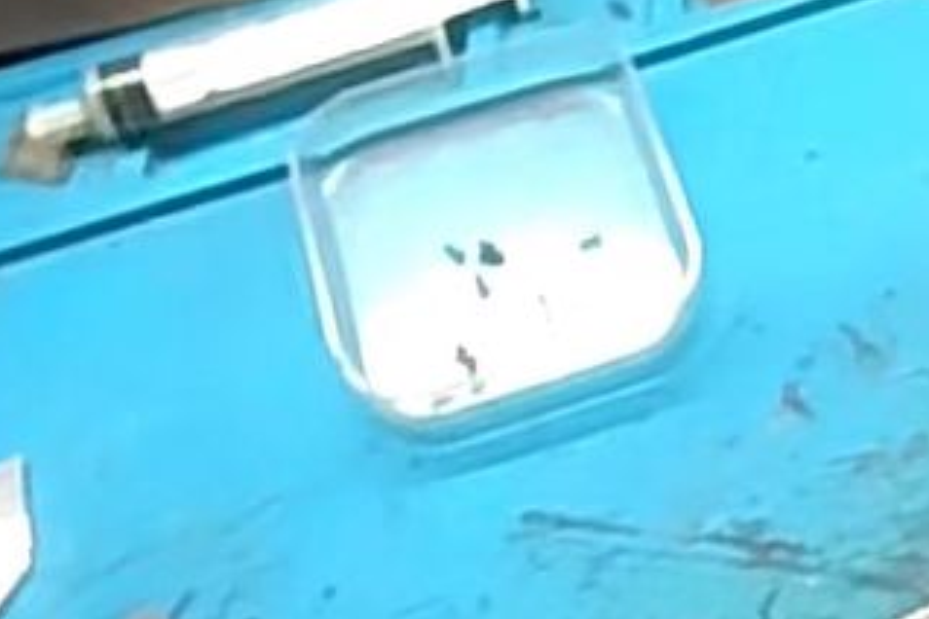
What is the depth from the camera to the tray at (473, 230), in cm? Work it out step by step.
Opposite edges: (312, 292), (677, 171)
Real size across the line of sight ≈ 6.8 cm
Size in pixels = √((677 - 312)² + (292 - 171)²) = 385 px
Focal length ≈ 1920 px
Distance from the camera = focal length × real size / size in pixels = 1920 × 6.8 / 385 = 33.9 cm
